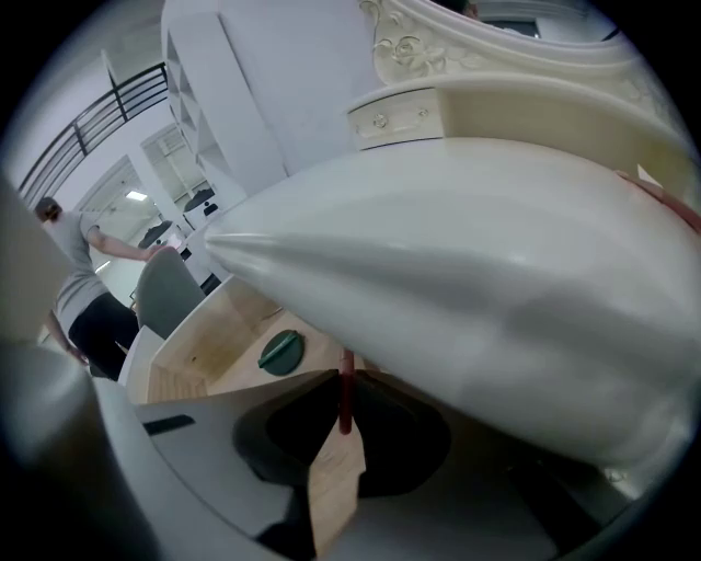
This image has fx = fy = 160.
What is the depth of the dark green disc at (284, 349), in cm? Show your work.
Actual size ≈ 5.6 cm
Edge pixels: (272, 375), (295, 329)
Apparent size = √((295 − 272)² + (375 − 329)²) = 51 px
Distance = focal length × actual size ÷ apparent size = 160 × 5.6 ÷ 51 = 17.6 cm
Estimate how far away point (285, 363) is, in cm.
16.2
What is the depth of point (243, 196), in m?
0.675
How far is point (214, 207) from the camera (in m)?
1.444
